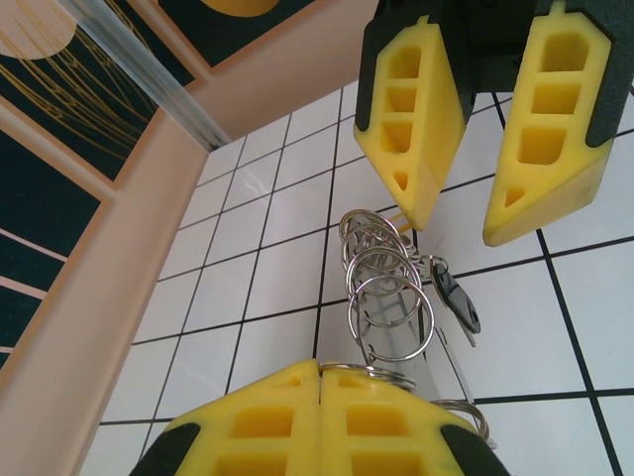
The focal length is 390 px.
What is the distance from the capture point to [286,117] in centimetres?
67.0

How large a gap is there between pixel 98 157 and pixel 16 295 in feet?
0.79

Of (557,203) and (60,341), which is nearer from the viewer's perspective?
(557,203)

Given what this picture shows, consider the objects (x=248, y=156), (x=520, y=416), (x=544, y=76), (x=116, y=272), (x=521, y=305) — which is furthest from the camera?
(x=248, y=156)

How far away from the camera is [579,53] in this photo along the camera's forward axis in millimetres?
104

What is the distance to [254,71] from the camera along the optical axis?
710 mm

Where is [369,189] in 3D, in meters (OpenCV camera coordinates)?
(0.061, -0.057, 0.445)

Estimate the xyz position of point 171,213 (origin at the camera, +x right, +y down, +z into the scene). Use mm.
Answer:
(-251, -46, 686)

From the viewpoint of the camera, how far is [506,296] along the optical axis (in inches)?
11.41

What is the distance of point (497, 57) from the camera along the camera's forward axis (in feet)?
0.49

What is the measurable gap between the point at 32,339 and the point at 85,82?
1.325ft

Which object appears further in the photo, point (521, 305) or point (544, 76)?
point (521, 305)

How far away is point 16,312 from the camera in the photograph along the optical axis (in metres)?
0.46

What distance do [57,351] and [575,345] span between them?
547 mm

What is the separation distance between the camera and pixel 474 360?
0.28m

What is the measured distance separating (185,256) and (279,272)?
0.20 meters

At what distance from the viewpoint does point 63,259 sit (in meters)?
0.52

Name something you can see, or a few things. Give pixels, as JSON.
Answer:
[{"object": "keyring", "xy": [386, 298]}, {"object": "dark key", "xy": [458, 300]}]
